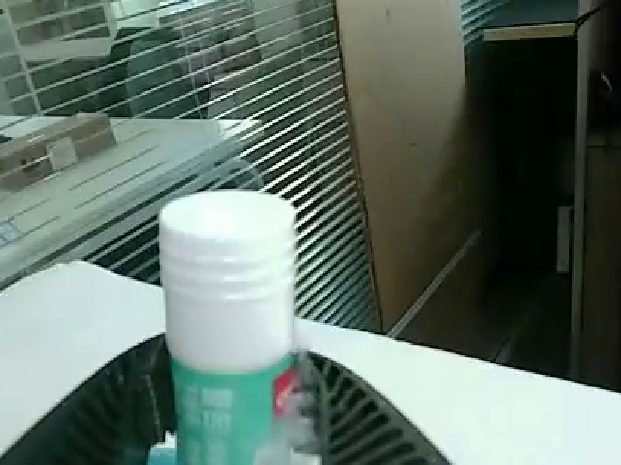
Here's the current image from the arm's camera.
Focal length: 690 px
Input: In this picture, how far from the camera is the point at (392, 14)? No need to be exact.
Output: About 4 ft
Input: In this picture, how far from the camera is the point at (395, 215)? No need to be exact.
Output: About 5 ft
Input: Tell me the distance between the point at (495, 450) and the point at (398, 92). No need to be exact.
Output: About 3 ft
